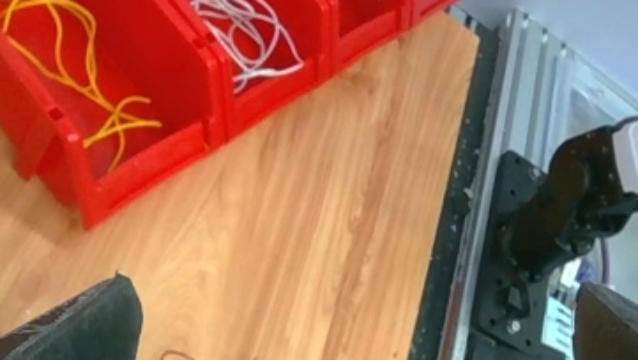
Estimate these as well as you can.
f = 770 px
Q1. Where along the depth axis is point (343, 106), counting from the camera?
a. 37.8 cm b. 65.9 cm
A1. b.

